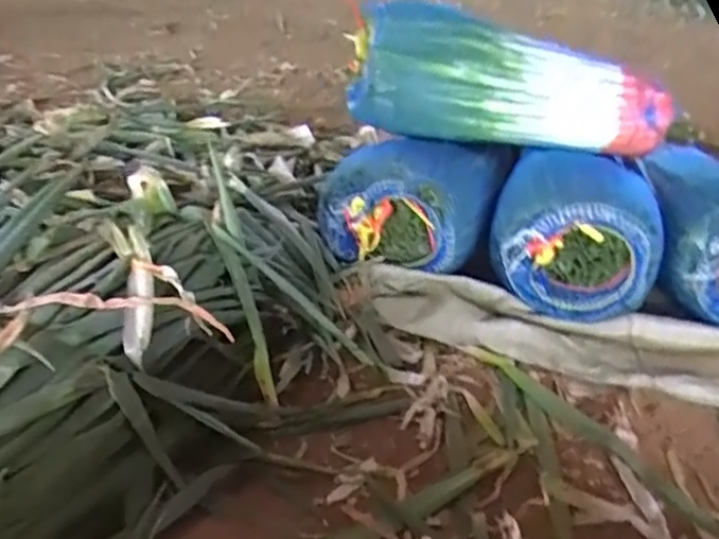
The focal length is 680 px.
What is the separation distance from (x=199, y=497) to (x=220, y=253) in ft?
1.266

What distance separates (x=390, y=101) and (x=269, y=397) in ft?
2.718

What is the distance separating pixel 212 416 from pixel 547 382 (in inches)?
23.13

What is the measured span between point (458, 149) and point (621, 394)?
0.695m

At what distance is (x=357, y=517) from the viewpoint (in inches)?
37.47

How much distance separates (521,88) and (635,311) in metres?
0.602

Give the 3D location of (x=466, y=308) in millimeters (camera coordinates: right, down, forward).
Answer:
(200, 73, 1280)

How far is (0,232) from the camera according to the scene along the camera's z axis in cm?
113.0

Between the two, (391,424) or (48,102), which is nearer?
(391,424)

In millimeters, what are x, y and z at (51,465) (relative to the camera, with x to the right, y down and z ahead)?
(-364, 231, 806)

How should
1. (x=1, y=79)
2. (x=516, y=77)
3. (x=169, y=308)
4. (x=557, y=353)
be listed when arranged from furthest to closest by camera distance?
(x=1, y=79) > (x=516, y=77) > (x=557, y=353) > (x=169, y=308)

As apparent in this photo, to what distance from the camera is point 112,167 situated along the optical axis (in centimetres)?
189.2

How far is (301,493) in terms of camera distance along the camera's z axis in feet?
3.162

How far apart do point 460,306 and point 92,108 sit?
1.563 metres

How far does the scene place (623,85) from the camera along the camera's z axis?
5.205ft

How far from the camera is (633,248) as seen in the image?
4.001ft

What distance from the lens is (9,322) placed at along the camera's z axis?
0.852 m

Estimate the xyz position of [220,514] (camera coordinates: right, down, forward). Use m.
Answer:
(-0.187, 0.328, 0.915)

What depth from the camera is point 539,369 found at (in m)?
1.236

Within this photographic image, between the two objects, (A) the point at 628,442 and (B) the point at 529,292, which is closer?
(A) the point at 628,442

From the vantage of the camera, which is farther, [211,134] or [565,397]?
[211,134]

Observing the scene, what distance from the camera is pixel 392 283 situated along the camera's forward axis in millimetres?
1399

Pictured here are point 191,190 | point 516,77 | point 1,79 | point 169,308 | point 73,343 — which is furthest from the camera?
point 1,79
